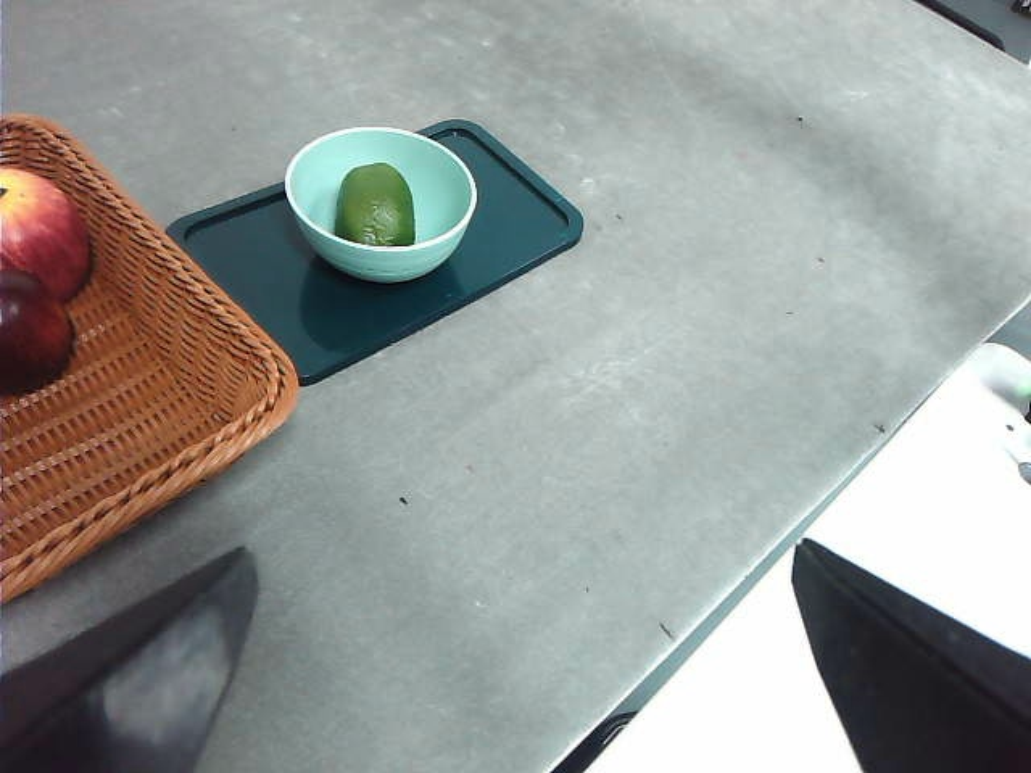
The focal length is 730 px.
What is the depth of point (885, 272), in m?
0.60
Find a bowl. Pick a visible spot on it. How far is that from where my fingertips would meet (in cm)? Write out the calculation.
Where the fingertips would meet: at (533, 563), depth: about 12.3 cm
Bowl: at (384, 264), depth: about 46.7 cm
Ahead = object depth - fingertip depth = 46.7 - 12.3 = 34.4 cm
Right of the fingertips: about -9.3 cm
Down from the fingertips: about -10.8 cm
Straight-line distance = sqrt(ahead^2 + right^2 + down^2) = sqrt(34.4^2 + (-9.3)^2 + (-10.8)^2) = 37.2 cm
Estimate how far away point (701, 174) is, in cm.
63.9
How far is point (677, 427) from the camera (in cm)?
47.3
